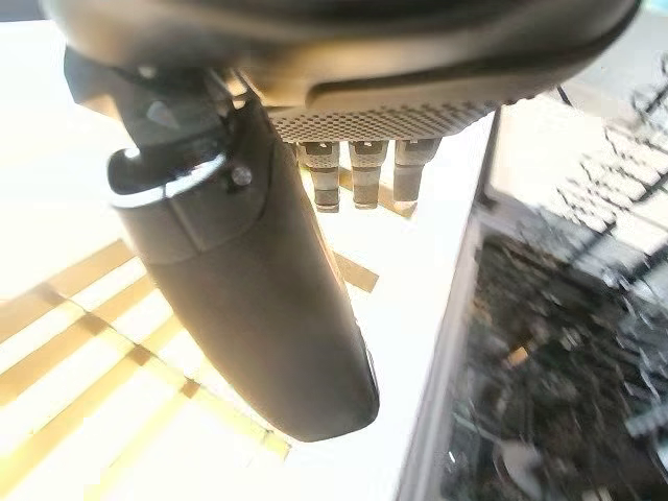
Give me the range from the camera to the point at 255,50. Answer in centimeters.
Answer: 4.5 centimeters.
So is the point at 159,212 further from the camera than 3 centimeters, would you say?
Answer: Yes.
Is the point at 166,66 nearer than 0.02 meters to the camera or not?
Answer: No.
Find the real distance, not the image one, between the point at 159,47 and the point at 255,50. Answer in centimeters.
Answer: 1.3 centimeters.
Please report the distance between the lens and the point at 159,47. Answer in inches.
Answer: 1.7 inches.
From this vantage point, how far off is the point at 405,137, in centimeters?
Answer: 9.0 centimeters.
